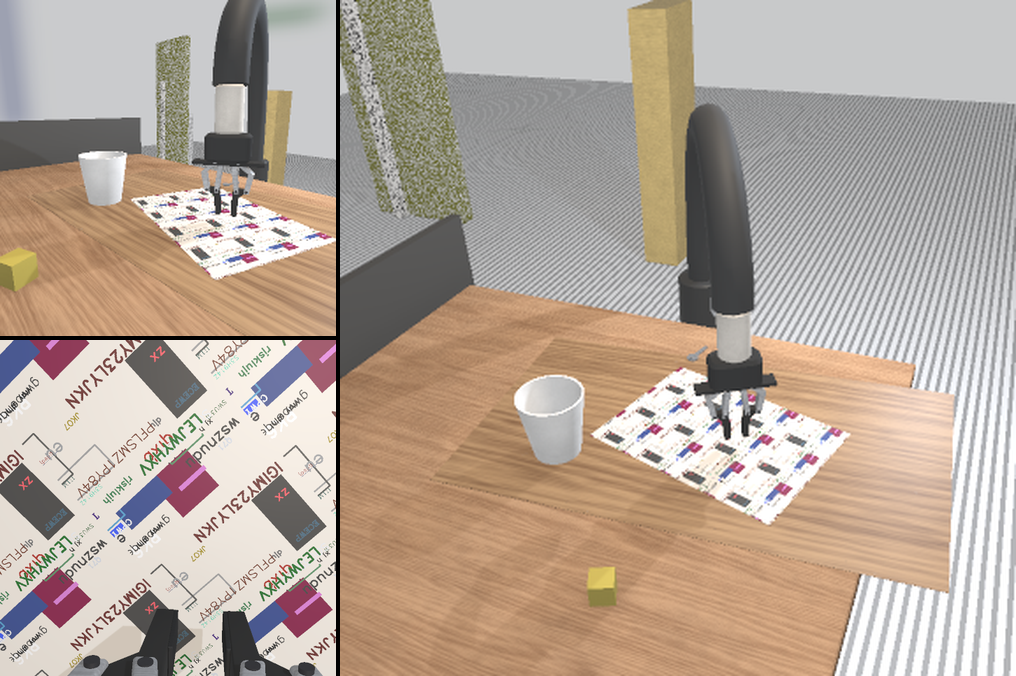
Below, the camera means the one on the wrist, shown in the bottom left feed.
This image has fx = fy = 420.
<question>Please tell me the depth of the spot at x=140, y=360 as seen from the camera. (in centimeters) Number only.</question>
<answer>15</answer>
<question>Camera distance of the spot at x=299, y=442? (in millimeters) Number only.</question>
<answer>156</answer>
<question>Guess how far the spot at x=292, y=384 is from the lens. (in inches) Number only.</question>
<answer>6</answer>
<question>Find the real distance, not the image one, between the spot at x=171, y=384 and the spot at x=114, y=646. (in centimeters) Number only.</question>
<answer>11</answer>
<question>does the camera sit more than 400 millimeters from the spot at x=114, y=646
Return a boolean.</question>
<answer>false</answer>
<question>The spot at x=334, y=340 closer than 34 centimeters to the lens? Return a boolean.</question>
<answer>true</answer>
